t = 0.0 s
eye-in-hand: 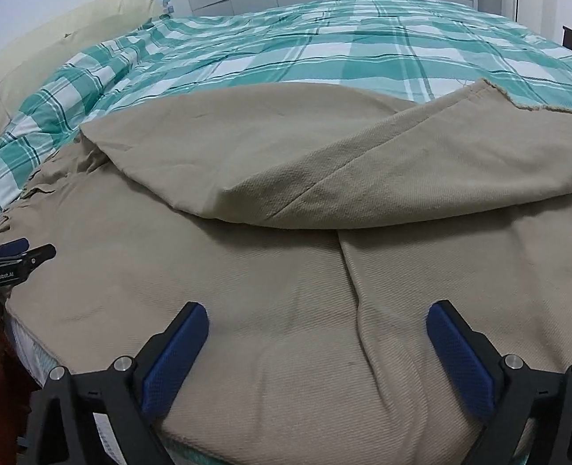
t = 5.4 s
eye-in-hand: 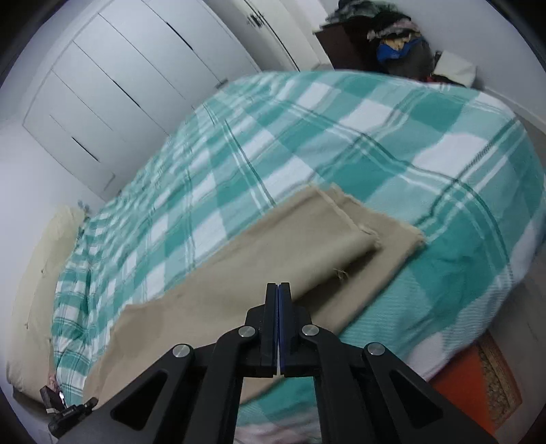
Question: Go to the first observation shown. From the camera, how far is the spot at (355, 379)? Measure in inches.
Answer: 3.4 inches

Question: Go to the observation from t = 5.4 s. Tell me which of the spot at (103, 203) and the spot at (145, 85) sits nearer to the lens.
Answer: The spot at (145, 85)

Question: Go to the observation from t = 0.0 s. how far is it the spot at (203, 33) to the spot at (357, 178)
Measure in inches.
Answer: 50.8 inches

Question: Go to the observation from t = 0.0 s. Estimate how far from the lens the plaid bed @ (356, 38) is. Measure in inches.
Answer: 14.2 inches

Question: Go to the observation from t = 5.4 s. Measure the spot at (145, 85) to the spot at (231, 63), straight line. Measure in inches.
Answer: 35.8 inches

